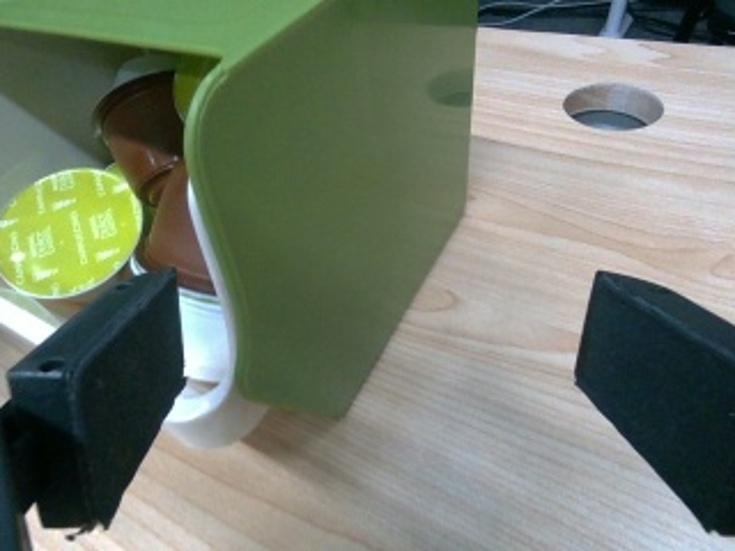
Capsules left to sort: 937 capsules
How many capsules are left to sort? 937 capsules
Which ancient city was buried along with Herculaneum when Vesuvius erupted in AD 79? Pompeii
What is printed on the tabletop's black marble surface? It's not black marble; it's light wood-grain.
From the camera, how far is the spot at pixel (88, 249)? 6.5 inches.
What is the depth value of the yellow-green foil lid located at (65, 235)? 6.5 inches.
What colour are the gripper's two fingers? Black
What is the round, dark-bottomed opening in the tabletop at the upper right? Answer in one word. Hole
